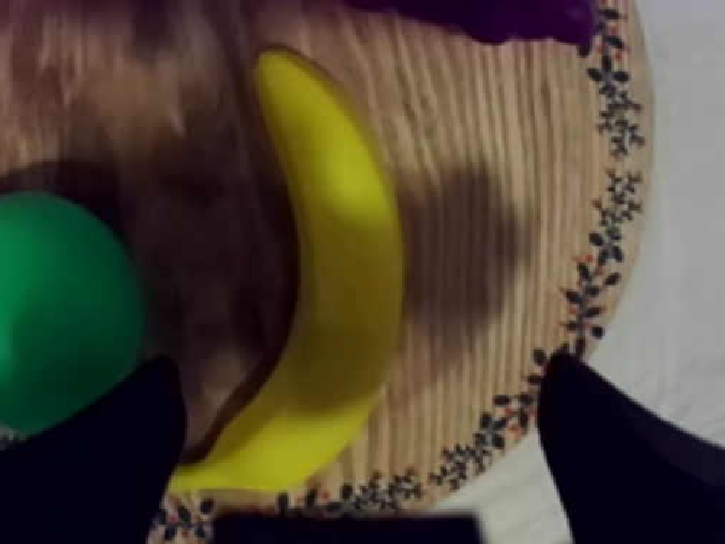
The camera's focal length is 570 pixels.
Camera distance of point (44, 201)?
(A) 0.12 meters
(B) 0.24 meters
A
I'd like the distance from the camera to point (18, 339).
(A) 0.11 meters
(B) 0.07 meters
A
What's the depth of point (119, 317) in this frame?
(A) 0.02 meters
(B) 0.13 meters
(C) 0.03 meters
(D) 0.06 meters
B
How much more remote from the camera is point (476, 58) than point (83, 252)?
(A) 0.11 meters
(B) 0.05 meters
B
